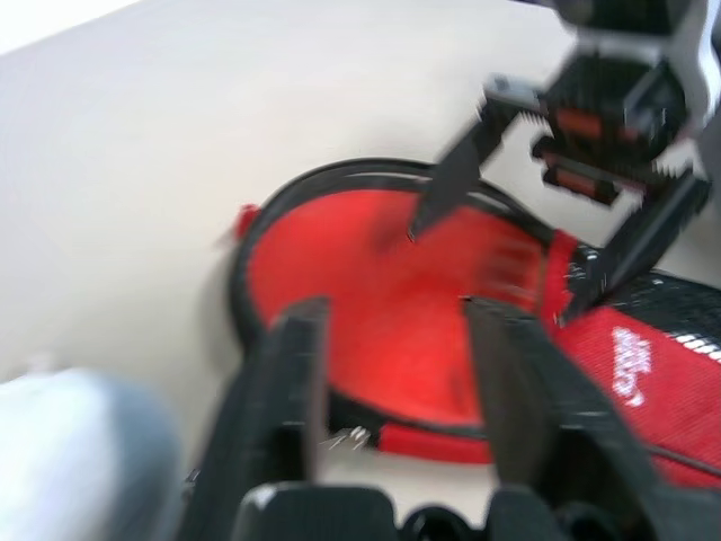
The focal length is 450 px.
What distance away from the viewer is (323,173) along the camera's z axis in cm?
27.1

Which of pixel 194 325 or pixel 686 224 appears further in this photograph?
pixel 194 325

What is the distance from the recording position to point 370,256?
23.7 cm

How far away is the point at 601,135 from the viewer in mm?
166

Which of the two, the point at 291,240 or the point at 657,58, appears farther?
the point at 291,240

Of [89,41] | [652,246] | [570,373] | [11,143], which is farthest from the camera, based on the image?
[89,41]

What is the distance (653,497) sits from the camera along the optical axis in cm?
6.2

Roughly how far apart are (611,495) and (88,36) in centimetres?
52.4

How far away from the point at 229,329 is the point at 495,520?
0.585 feet

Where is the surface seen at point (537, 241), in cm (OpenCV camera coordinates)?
(9.9, -1.7, 24.6)

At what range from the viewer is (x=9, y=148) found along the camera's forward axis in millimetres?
293

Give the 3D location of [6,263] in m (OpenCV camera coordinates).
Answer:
(-0.187, -0.005, 0.232)

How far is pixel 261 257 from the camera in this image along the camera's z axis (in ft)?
0.740

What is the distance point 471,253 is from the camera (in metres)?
0.244

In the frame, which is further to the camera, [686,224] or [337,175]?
[337,175]

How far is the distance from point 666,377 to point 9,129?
0.424 m

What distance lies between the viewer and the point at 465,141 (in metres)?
0.198

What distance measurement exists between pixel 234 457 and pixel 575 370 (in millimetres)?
59

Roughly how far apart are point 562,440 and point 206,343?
0.579ft

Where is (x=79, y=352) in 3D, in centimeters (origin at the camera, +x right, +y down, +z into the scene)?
(-12.8, 3.7, 20.1)

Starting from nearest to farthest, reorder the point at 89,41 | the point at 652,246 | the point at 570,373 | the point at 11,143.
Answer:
the point at 570,373 < the point at 652,246 < the point at 11,143 < the point at 89,41

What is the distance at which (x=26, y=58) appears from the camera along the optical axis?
377 mm
